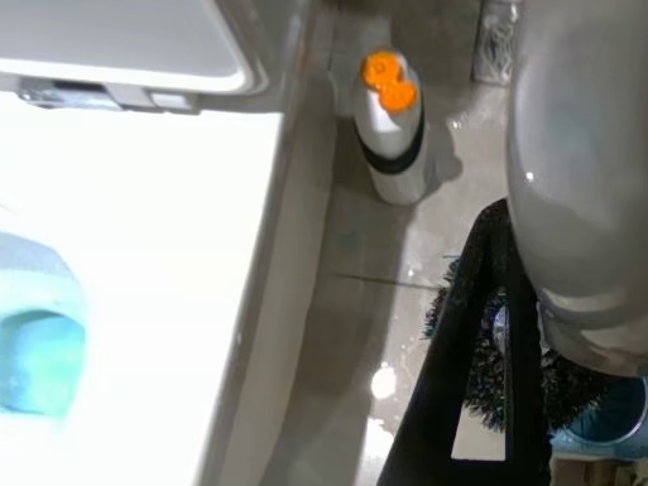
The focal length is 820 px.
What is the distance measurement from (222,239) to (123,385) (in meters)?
0.10

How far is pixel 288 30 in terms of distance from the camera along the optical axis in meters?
0.49

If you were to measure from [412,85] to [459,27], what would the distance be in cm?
33.2

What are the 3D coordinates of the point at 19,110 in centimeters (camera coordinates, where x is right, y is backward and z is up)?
(-16.7, -51.8, 7.5)

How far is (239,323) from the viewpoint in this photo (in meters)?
0.48

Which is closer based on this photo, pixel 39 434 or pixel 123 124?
pixel 123 124

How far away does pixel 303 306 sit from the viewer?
34.13 inches

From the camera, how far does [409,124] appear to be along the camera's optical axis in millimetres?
678

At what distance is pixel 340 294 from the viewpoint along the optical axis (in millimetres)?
897

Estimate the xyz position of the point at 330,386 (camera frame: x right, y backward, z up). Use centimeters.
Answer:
(0.9, -88.1, -15.1)

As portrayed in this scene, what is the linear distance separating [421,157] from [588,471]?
1.204 feet

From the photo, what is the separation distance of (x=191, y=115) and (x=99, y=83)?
0.05m

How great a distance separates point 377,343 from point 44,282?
1.143 feet

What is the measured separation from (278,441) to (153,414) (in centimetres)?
41.8

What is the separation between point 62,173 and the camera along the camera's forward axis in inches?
20.03

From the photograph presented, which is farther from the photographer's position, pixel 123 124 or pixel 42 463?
pixel 42 463

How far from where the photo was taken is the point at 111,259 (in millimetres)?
497

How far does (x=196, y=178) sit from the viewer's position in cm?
49.6

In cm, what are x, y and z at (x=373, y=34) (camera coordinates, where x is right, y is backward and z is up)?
(5.9, -95.0, 23.8)

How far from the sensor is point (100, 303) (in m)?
0.49
